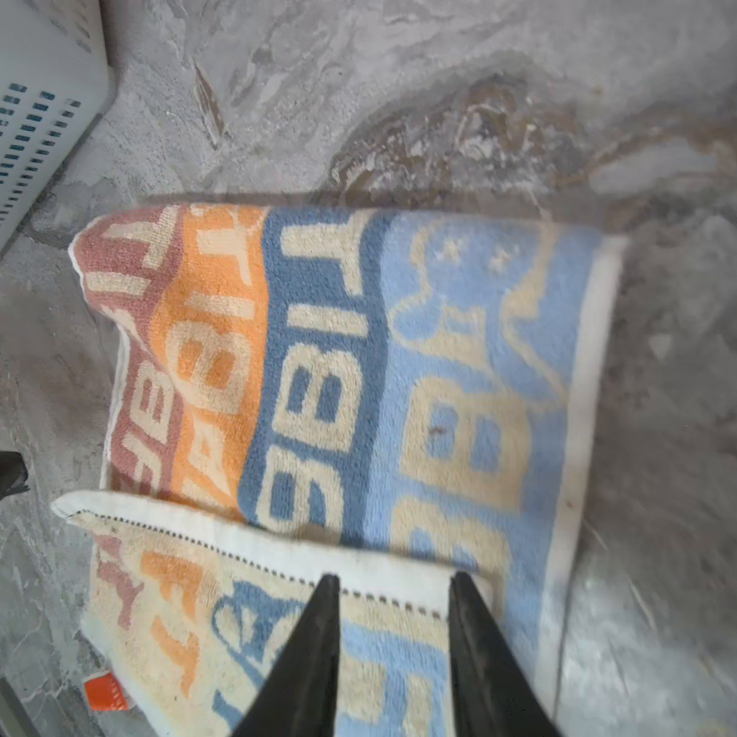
Query: To line up with the towel near x=357, y=377, should the gripper slide right or left?
Result: left
Query: Does 14 centimetres of forward motion overshoot the towel near x=357, y=377, in terms of where the gripper's fingertips end up? Reply YES or NO.
Result: YES
